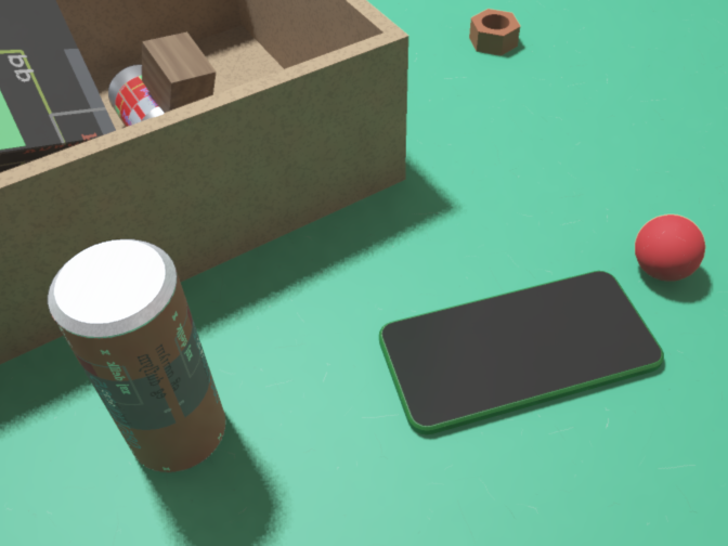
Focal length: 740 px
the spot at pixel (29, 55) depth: 41.1 centimeters
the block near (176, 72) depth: 49.9 centimeters
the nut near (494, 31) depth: 63.3 centimeters
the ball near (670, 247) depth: 44.8 centimeters
